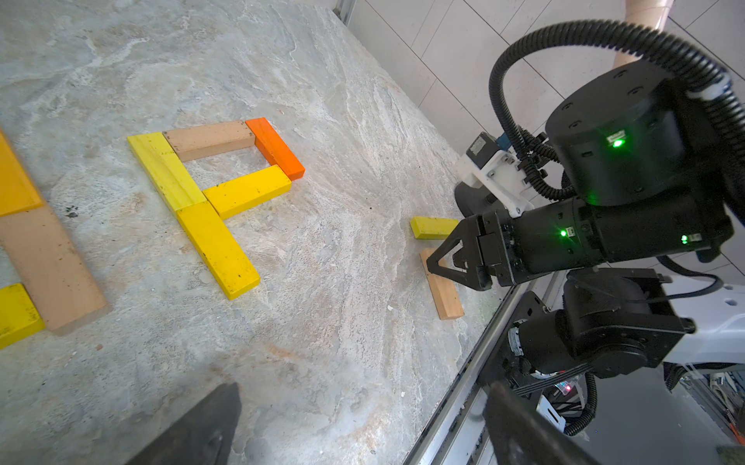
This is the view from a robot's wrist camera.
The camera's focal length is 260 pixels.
gripper nearer the yellow building block at (179, 191) vs the orange block at (278, 154) = The yellow building block.
the yellow bar at (430, 228) distance from viewpoint = 0.38 m.
the yellow bar at (430, 228) sideways correction = 0.10 m right.
